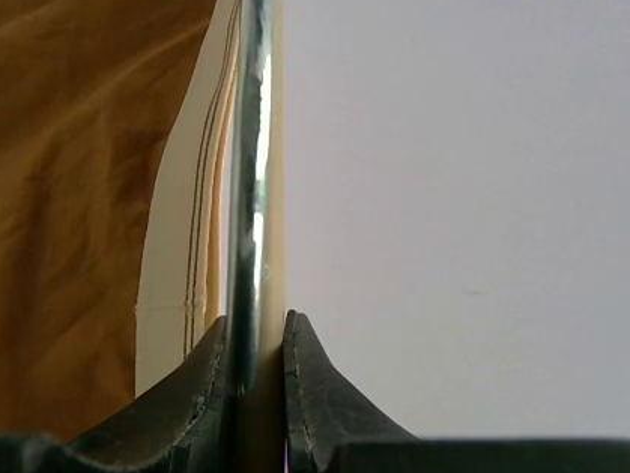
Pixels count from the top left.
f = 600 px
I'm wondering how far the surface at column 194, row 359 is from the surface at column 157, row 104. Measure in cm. 11.6 centimeters
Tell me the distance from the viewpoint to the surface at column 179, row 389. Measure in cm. 9.3 centimeters
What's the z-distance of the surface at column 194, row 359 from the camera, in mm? 107 millimeters
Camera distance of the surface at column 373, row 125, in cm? 63.3 centimeters
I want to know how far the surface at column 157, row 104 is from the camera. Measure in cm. 19.7 centimeters
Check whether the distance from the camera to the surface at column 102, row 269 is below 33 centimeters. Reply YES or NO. YES
